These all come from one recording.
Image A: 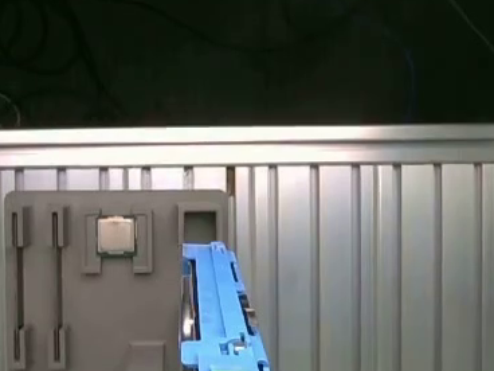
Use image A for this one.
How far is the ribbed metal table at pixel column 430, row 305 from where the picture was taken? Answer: 20.9 in
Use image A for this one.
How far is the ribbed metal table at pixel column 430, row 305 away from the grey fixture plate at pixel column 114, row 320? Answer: 12.0 in
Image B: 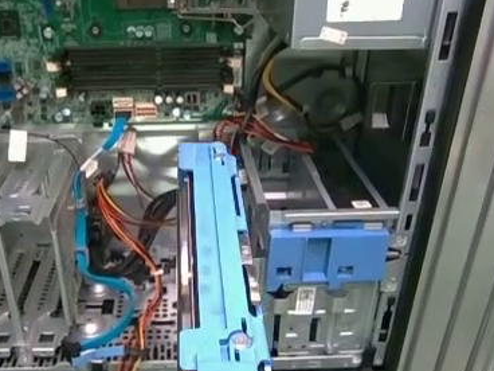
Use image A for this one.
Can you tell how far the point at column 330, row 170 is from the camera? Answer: 20.5 in
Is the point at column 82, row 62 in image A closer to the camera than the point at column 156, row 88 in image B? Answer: no
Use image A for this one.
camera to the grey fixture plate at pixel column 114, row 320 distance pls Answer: 19.0 in
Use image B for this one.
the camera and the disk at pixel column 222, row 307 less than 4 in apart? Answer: no
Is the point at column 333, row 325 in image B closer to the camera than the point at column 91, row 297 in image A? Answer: yes
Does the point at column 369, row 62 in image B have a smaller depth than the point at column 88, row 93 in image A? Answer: yes
